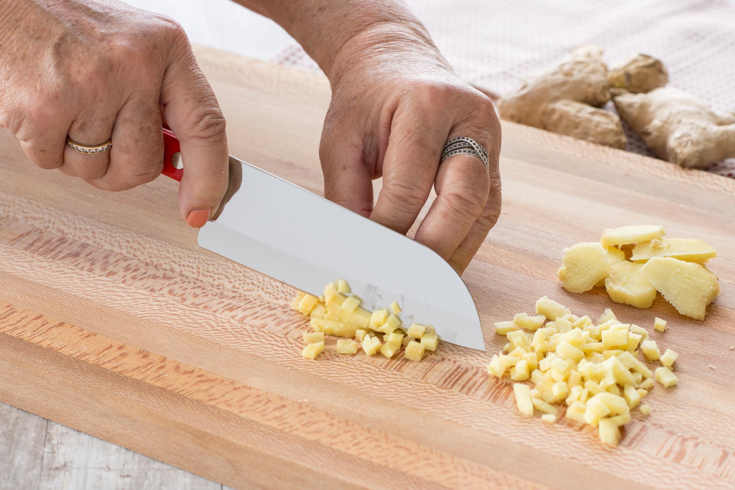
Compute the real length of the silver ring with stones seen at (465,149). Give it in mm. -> Approximately 20 millimetres.
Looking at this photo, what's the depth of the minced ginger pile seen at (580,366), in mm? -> Depth: 436 millimetres.
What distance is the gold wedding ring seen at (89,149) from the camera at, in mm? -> Somewhere near 443 millimetres.
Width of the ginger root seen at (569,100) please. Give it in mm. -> The ginger root seen at (569,100): about 54 millimetres.
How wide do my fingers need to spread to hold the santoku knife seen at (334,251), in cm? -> Maybe 3.9 centimetres.
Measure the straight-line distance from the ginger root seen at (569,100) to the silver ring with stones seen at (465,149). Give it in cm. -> 22.6 centimetres or so.
